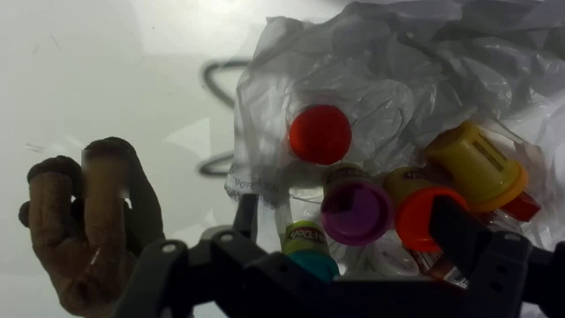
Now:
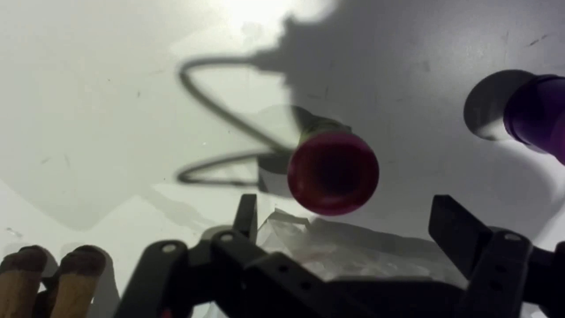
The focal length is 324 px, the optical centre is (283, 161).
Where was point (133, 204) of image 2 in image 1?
[133, 71]
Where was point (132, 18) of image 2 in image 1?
out of view
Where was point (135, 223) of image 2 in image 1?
[142, 94]
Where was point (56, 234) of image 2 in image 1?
[73, 136]
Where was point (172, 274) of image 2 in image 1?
on the gripper
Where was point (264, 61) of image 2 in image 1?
out of view
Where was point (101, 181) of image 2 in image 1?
[94, 53]
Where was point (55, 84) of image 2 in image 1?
out of view
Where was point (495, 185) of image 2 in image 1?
out of view
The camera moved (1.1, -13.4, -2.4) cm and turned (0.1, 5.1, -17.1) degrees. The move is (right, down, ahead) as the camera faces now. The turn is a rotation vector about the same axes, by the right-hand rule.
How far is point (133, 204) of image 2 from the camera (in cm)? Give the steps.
Match in image 1: (133, 71)
Lens distortion: small
Corrected for the turn = (133, 71) rotated by (-0.1, -5.1, 17.1) degrees = (132, 22)
Disparity in y = 22 - 204 = -182 px
Pixels from centre = 22 - 161 = -139 px
Depth = (focal length · move down - pixels from centre · move ahead) / disparity = (324 · (-13.4) - (-139) · (-2.4)) / (-182) = (-4341.6 - 333.6) / (-182) = -4675.2 / (-182) = 25.7 cm
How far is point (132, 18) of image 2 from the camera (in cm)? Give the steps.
Match in image 1: out of view, so can't triangulate
Estimated depth ≈ 20.3 cm
